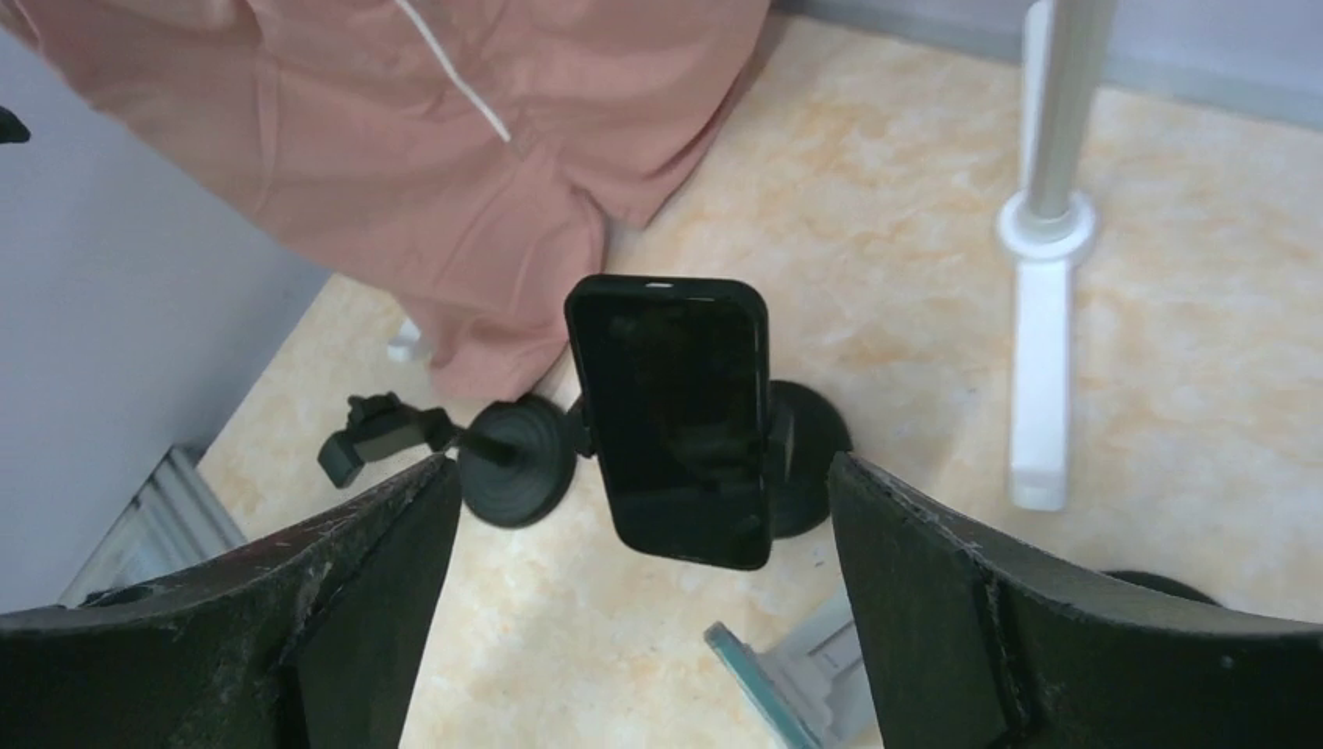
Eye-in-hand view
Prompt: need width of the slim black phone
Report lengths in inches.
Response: 2.9

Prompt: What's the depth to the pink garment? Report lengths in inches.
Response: 17.3

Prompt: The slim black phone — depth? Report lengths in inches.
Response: 9.6

